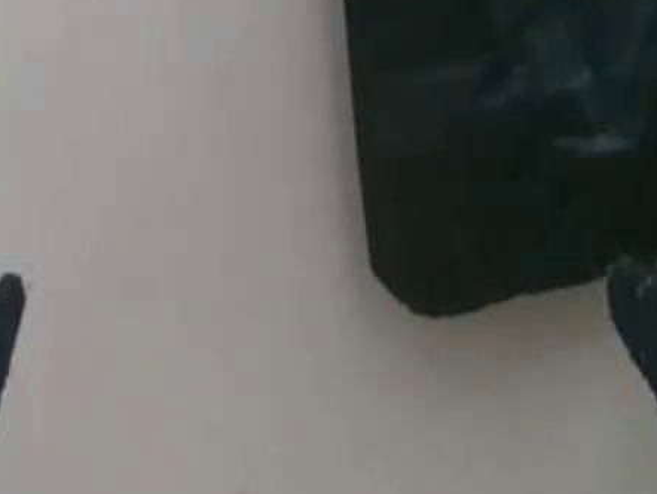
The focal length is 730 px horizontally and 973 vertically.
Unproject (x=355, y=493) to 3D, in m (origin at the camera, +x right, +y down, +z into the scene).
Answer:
(0.019, 0.131, 0.527)

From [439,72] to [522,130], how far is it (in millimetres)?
58

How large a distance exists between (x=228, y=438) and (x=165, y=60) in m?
0.199

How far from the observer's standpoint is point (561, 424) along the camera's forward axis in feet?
1.762

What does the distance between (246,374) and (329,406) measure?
6.1 centimetres

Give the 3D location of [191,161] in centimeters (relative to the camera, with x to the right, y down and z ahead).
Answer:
(-9.0, -4.2, 47.3)

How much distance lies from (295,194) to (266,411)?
4.58 inches

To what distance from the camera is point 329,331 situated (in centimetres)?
50.5

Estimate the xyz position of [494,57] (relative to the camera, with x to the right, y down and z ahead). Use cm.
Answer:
(9.8, -8.4, 44.2)

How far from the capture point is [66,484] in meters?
0.500

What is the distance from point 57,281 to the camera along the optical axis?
0.477 metres

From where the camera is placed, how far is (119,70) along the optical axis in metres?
0.457

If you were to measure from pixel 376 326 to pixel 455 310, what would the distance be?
0.182 ft

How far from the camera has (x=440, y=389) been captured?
0.523 metres

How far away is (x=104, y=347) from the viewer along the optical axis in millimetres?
488

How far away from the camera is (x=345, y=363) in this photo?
510 millimetres

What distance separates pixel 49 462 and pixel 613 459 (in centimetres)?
40.0

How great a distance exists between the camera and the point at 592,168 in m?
0.463
